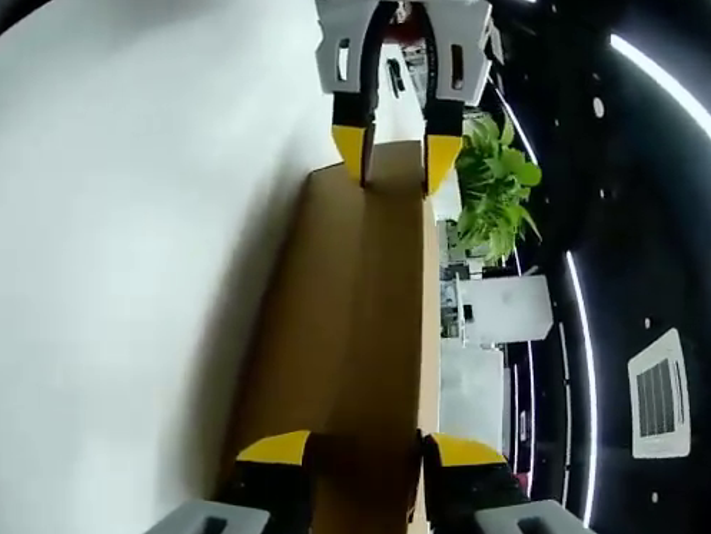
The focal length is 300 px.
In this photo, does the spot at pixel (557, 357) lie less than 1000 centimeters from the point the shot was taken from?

yep

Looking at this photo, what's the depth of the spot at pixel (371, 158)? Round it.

21 centimeters

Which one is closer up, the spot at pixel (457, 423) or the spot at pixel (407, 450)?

the spot at pixel (407, 450)

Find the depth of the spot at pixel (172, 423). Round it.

11 centimeters

